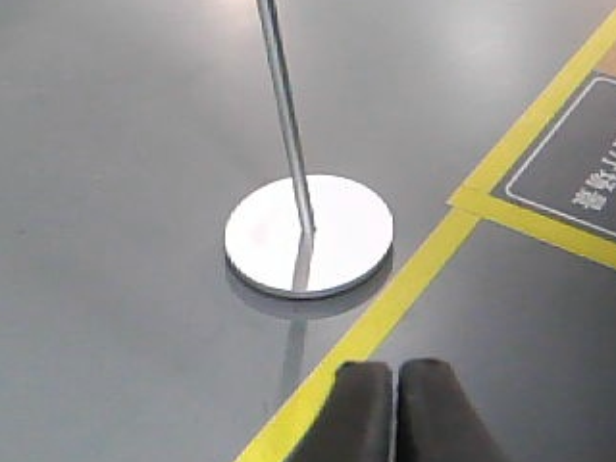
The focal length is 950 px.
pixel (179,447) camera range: 52.6 in
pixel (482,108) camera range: 72.2 in
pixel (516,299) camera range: 57.5 in
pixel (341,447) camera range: 3.7 in
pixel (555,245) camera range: 60.6 in
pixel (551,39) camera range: 78.5 in
